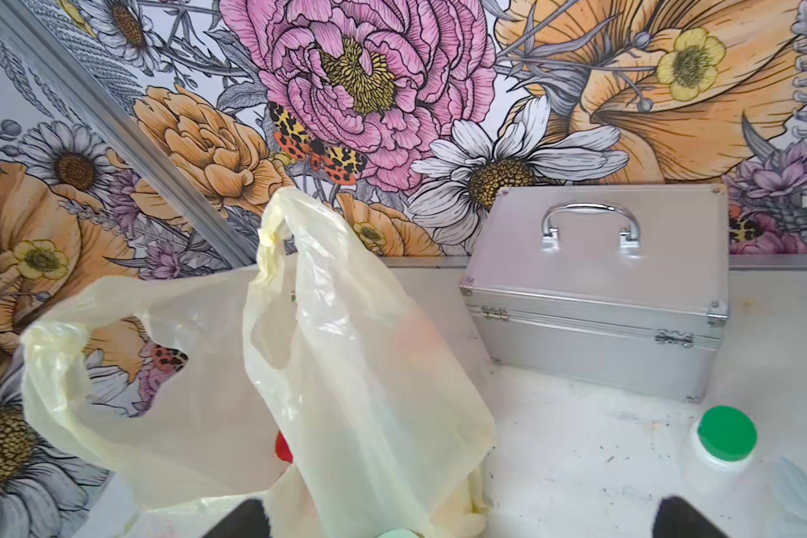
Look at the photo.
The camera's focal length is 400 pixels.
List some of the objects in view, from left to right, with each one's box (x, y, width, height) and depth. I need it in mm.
1. silver metal case: [460, 184, 269, 218]; 372 mm
2. white bottle: [681, 406, 76, 90]; 326 mm

